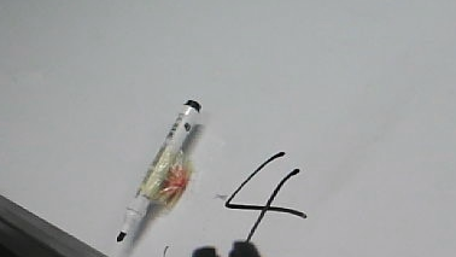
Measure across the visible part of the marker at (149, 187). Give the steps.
True span ≈ 12.7 cm
Edge pixels: (121, 241), (196, 103)
Span in pixels = √((196 - 121)² + (241 - 103)²) = 157 px
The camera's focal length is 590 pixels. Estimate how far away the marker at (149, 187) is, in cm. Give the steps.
Distance = focal length × true span / span in pixels = 590 × 12.7 / 157 = 47.7 cm
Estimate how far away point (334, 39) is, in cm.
48.0
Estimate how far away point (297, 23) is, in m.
0.515
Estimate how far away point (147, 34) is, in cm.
63.1
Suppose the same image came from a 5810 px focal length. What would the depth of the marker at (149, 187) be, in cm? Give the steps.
Distance = focal length × true span / span in pixels = 5810 × 12.7 / 157 = 470.0 cm
